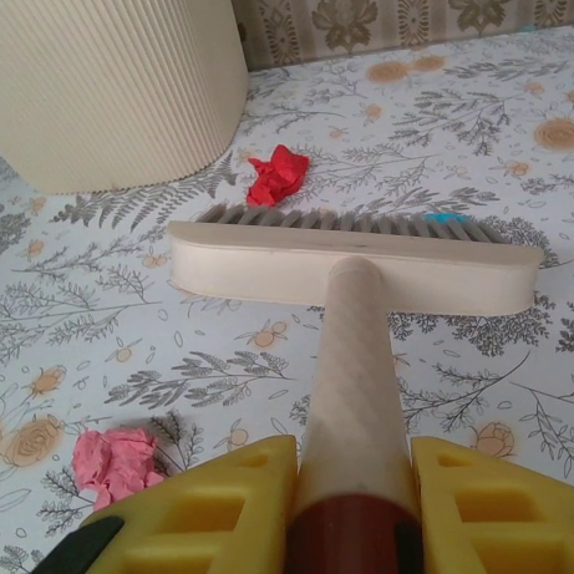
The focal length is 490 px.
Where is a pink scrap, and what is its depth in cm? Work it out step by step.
Position in the image: (118, 460)
Edges: (74, 478), (156, 442)
Size in pixels = sqrt((156 - 74)**2 + (478 - 442)**2) = 90 px
Actual size ~ 4.3 cm
Distance = focal length * actual size / size in pixels = 490 * 4.3 / 90 = 23.4 cm
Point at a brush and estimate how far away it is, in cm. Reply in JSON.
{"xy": [355, 269], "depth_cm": 17.4}
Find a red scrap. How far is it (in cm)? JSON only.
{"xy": [278, 173], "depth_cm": 36.2}
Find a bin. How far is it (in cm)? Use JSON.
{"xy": [94, 64], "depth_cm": 31.5}
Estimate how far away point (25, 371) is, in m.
0.302
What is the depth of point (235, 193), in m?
0.383
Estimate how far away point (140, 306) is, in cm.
32.2
